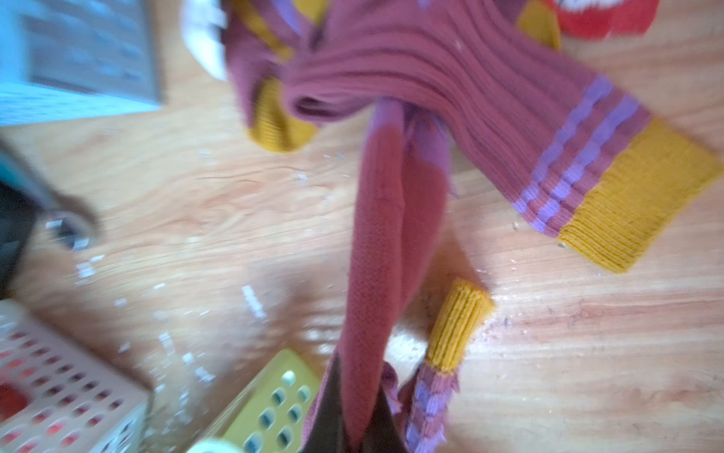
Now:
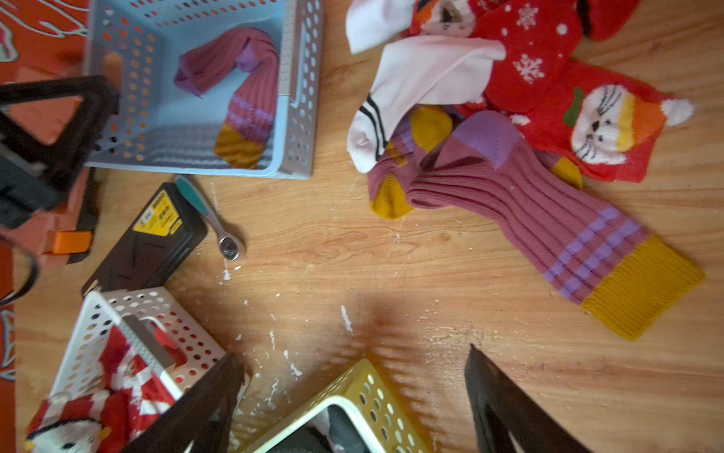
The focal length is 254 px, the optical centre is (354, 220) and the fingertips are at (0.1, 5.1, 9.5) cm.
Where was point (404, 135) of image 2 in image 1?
[278, 1]
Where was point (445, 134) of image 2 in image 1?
out of view
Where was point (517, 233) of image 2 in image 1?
[475, 136]
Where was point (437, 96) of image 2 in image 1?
out of view
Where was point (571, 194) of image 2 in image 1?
[548, 61]
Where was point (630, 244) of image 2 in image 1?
[624, 136]
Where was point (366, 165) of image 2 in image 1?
[210, 52]
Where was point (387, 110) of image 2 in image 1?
out of view
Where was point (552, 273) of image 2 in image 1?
[525, 200]
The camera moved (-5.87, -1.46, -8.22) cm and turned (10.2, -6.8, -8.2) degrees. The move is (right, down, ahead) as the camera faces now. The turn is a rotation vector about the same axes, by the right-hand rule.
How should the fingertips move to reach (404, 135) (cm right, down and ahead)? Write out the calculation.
In image 1: (278, 1)
Lens distortion: small
With the camera's turn undone = (278, 1) rotated by (-10.2, 6.8, 8.2) degrees = (341, 68)
Disparity in y = 68 − 135 = -67 px
Pixels from centre = 68 − 220 = -152 px
Depth = (focal length × move down − pixels from centre × move ahead) / disparity = (254 × (-1.46) − (-152) × (-8.22)) / (-67) = (-370.84 − 1249.44) / (-67) = -1620.28 / (-67) = 24.2 cm
Right of the camera ≈ 4.8 cm
Down from the camera ≈ -7.6 cm
From the fingertips = (right, down, depth) − fingertips = (4.8, -7.6, 24.2) − (0.1, 5.1, 9.5) = (4.7, -12.7, 14.7) cm
Would the fingertips close on that exact spot? no
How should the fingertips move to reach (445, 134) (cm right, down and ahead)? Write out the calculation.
In image 1: out of view, so can't triangulate
Depth by eye ≈ 22.2 cm
Right of the camera ≈ 8.0 cm
Down from the camera ≈ -7.0 cm
From the fingertips = (right, down, depth) − fingertips = (8.0, -7.0, 22.2) − (0.1, 5.1, 9.5) = (7.9, -12.1, 12.7) cm
Would the fingertips close on that exact spot? no
